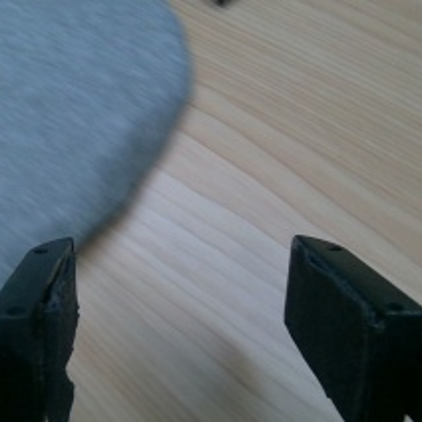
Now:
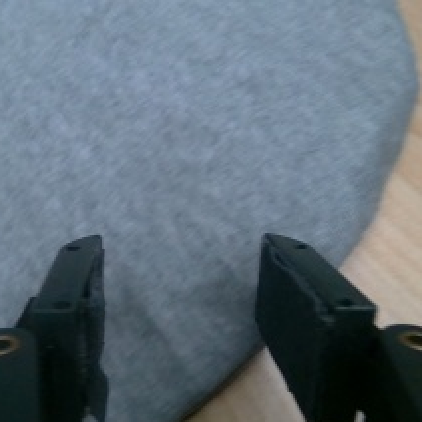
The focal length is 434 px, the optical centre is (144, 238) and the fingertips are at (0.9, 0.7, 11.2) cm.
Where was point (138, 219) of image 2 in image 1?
out of view
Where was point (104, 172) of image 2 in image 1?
out of view
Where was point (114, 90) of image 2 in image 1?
out of view
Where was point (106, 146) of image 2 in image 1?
out of view
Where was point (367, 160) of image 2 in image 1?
[116, 152]
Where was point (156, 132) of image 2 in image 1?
out of view
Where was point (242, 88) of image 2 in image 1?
[32, 107]
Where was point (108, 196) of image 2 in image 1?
out of view
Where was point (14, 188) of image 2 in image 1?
out of view
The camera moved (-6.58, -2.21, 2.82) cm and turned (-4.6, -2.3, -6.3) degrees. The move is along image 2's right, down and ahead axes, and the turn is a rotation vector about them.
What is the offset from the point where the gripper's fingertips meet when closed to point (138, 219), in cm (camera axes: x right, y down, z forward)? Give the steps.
Match in image 1: out of view, so can't triangulate
Depth by eye ~ 12.6 cm
Right of the camera = (x - centre x) * depth / focal length = (138 - 144) * 12.6 / 434 = -0.2 cm
Down from the camera = (y - centre y) * depth / focal length = (219 - 238) * 12.6 / 434 = -0.6 cm
From the fingertips = (right, down, depth) - fingertips = (-0.2, -0.6, 12.6) - (0.9, 0.7, 11.2) = (-1.1, -1.3, 1.4) cm
If I closed now, would that point be between the fingertips? no
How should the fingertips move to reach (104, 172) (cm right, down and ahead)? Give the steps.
Match in image 1: out of view, so can't triangulate
Depth by eye ~ 13.2 cm
Right of the camera = (x - centre x) * depth / focal length = (104 - 144) * 13.2 / 434 = -1.2 cm
Down from the camera = (y - centre y) * depth / focal length = (172 - 238) * 13.2 / 434 = -2.0 cm
From the fingertips = (right, down, depth) - fingertips = (-1.2, -2.0, 13.2) - (0.9, 0.7, 11.2) = (-2.1, -2.7, 2.0) cm
If I closed now, would that point be between the fingertips? no
